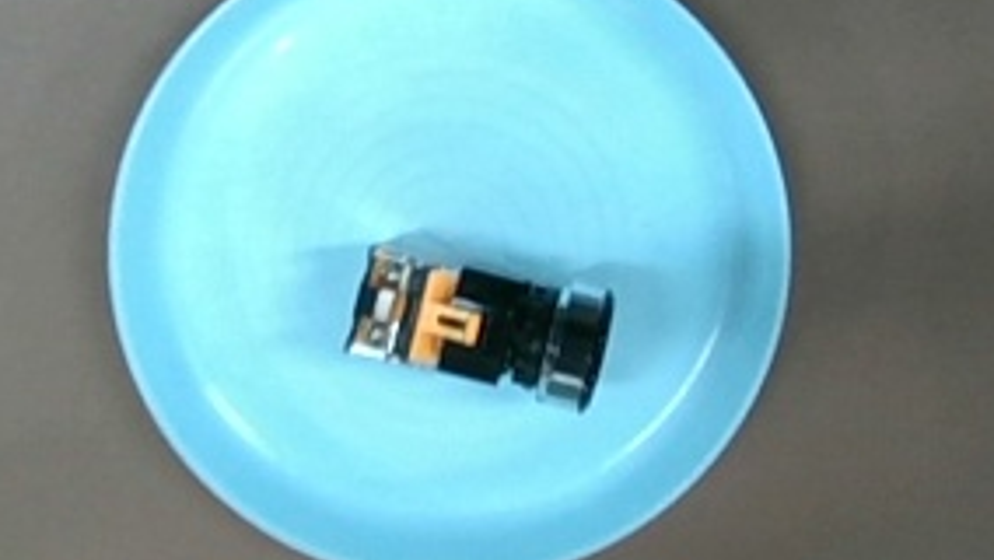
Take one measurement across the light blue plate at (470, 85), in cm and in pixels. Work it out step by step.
Real span ~ 18.7 cm
Opposite edges: (110, 252), (789, 252)
Span in pixels = 789 - 110 = 679 px
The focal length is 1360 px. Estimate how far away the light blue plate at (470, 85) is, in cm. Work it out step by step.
Distance from the camera = focal length * real span / span in pixels = 1360 * 18.7 / 679 = 37.5 cm
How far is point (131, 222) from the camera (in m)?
0.370
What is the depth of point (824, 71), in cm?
38.4
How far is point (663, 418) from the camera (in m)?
0.392
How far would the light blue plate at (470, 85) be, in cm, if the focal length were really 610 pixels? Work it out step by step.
Distance from the camera = focal length * real span / span in pixels = 610 * 18.7 / 679 = 16.8 cm
